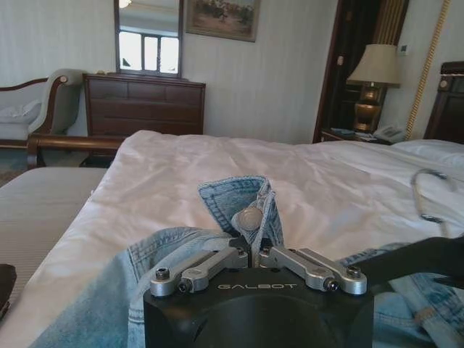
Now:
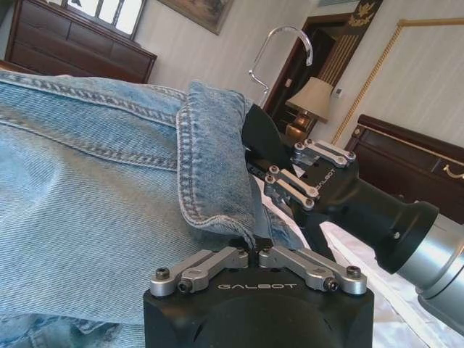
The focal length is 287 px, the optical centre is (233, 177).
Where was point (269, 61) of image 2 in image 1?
[313, 46]
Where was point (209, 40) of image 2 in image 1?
[247, 50]
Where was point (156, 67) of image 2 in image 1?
[208, 94]
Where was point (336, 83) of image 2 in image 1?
[397, 41]
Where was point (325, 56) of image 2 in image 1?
[375, 15]
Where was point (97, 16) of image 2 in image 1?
[143, 68]
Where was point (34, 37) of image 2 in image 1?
[103, 107]
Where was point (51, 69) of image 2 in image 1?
[123, 128]
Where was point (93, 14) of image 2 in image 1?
[140, 69]
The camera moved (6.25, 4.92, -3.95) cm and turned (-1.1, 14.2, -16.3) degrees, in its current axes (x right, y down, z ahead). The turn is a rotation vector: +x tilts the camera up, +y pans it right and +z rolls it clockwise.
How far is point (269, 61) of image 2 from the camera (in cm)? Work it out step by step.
Same point in image 1: (313, 46)
Lens distortion: small
Corrected for the turn = (313, 46) rotated by (1.1, -14.2, 16.3) degrees = (274, 63)
Shift in x = 274 − 269 = 5 px, too small to triangulate
Depth by eye ≈ 372.2 cm
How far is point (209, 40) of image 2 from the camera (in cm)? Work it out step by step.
Same point in image 1: (247, 50)
Lens distortion: small
Corrected for the turn = (247, 50) rotated by (1.1, -14.2, 16.3) degrees = (213, 42)
Shift in x = 213 − 209 = 4 px, too small to triangulate
Depth by eye ≈ 338.7 cm
